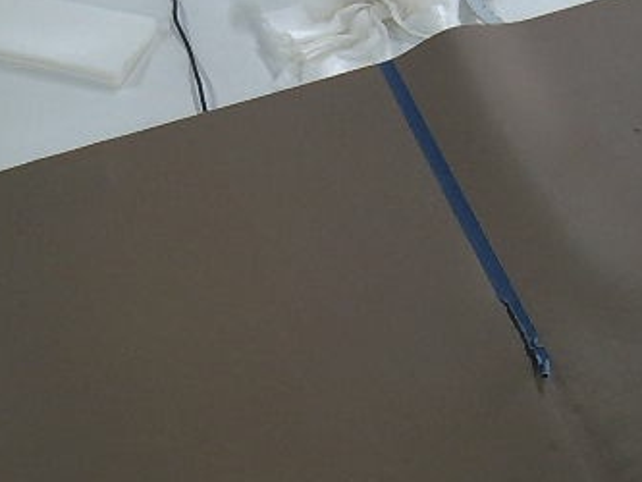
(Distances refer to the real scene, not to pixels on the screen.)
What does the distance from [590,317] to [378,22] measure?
0.376 m

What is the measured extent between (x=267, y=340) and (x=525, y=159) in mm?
191

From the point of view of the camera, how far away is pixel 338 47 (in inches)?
29.33

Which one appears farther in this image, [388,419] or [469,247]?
[469,247]

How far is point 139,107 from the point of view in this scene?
2.441 feet

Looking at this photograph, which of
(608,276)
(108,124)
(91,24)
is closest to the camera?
(608,276)

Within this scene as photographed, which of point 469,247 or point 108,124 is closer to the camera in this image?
point 469,247

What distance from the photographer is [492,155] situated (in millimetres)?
540

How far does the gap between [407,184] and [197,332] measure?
152 mm

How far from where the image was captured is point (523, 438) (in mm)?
430

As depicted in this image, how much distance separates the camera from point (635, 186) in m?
0.516

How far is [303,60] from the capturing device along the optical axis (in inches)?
29.05

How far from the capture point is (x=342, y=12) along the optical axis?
760mm

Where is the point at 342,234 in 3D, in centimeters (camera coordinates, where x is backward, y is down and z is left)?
(-51.7, -0.4, -1.2)

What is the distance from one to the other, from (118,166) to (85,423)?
17.4 cm

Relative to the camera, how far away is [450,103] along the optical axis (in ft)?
1.858

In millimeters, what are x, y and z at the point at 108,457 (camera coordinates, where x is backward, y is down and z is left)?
(-449, 109, 107)

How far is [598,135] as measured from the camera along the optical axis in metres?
0.540

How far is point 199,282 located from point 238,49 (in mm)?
320

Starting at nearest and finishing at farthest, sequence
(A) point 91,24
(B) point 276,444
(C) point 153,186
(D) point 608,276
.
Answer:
1. (B) point 276,444
2. (D) point 608,276
3. (C) point 153,186
4. (A) point 91,24

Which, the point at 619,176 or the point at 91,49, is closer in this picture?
the point at 619,176

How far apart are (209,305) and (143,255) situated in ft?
0.180

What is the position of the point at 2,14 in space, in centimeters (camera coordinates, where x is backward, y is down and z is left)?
(-81.9, -19.9, 28.1)
